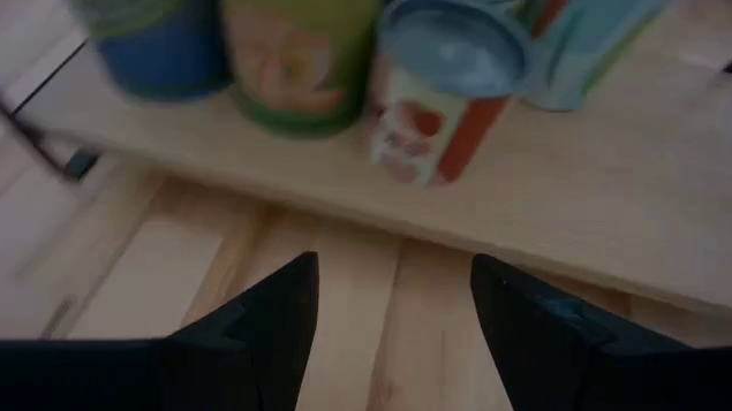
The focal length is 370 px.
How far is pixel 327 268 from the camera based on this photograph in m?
0.200

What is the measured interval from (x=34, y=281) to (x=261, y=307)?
17.0 centimetres

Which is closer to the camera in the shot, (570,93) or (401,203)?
(401,203)

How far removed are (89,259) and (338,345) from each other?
0.424 ft

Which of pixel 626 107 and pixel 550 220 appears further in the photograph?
pixel 626 107

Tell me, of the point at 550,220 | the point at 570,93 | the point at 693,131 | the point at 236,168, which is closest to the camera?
the point at 236,168

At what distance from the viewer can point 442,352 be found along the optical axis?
187mm

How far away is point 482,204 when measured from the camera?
19.1 centimetres

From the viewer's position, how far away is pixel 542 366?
0.240 feet

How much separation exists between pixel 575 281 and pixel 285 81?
0.195m

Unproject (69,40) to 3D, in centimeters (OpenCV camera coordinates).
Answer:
(-20.2, -11.2, 25.4)

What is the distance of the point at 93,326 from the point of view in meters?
0.167

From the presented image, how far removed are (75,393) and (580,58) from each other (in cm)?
23.6

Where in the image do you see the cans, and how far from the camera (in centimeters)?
(440, 92), 14.0 centimeters

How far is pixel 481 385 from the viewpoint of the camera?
183mm

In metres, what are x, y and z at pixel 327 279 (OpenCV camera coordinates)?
(-0.020, 0.039, 0.197)

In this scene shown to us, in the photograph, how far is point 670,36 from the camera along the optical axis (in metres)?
0.399

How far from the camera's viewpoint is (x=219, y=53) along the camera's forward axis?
173 mm
